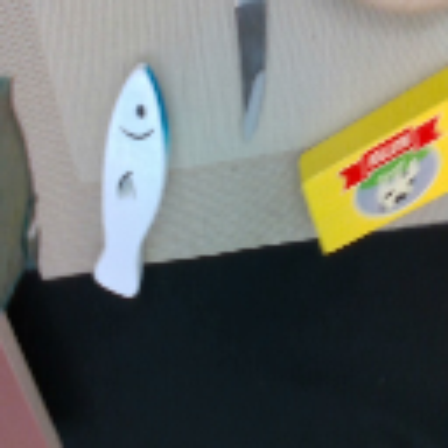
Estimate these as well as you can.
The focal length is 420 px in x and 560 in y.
**Can the hand, opened 6cm, get around the white fish-faced tube?**
yes

**How far is the white fish-faced tube from where the picture was taken? Measure in cm.**
Around 22cm.

